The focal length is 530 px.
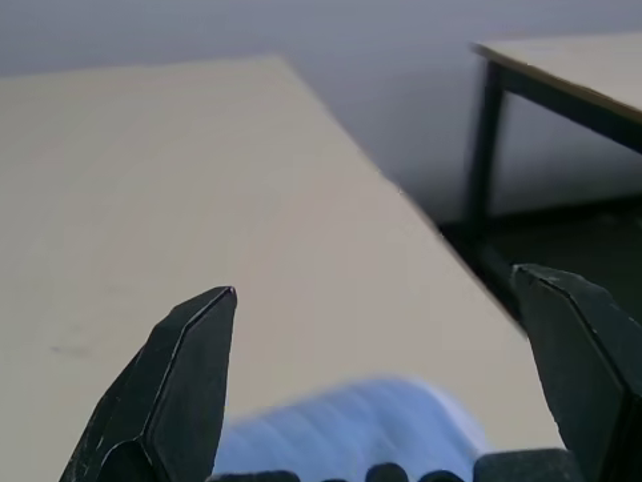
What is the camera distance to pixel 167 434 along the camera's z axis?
8.0cm

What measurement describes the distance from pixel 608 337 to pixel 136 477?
7.8 centimetres

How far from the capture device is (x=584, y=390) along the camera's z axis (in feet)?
0.295

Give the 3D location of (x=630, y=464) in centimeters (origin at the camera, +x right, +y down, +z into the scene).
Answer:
(4.8, 3.5, 8.1)

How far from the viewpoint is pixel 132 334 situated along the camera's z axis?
33.1 cm

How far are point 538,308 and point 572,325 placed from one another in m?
0.015

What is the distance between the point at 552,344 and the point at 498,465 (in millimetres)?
46

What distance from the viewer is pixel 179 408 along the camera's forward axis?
3.38 inches

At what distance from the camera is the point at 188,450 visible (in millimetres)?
87

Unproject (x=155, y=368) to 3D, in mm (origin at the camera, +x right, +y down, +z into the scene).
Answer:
(-28, 22, 87)

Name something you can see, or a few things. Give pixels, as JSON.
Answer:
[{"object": "towel", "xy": [334, 429]}]

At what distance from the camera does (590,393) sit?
8.8 cm

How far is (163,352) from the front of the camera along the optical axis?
0.298ft

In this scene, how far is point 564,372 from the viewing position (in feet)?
0.321

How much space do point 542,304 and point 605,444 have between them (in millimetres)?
32
